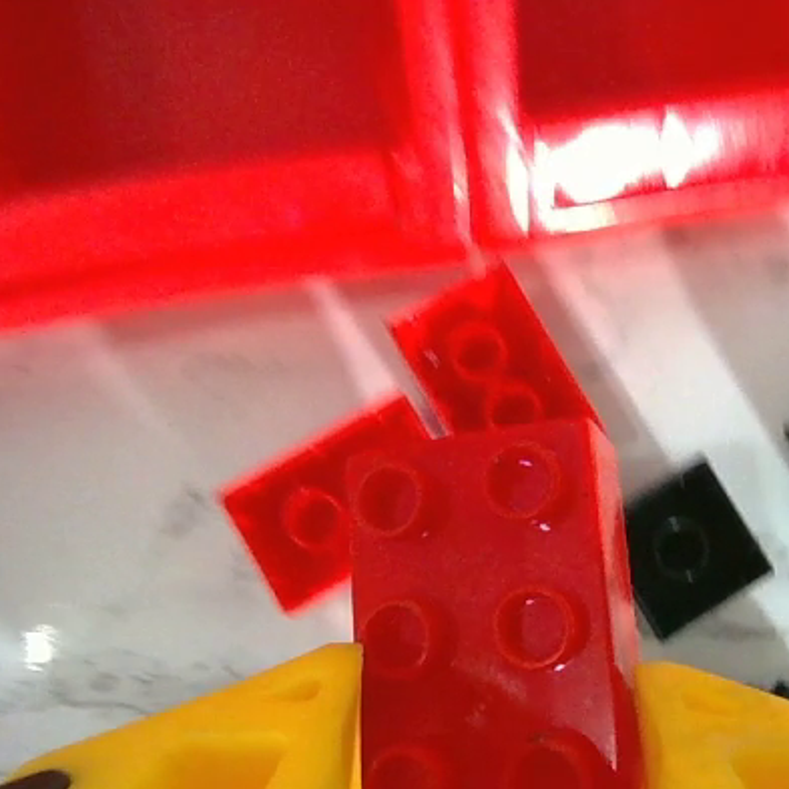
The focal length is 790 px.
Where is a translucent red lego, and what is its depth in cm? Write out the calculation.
Position in the image: (490, 370)
Endpoints: (435, 407), (548, 339)
Size in pixels = sqrt((548 - 435)^2 + (407 - 339)^2) = 132 px
True size ≈ 3.1 cm
Depth = focal length * true size / size in pixels = 790 * 3.1 / 132 = 18.6 cm
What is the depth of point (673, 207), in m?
0.181
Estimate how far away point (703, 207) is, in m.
0.183
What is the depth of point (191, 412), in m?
0.199
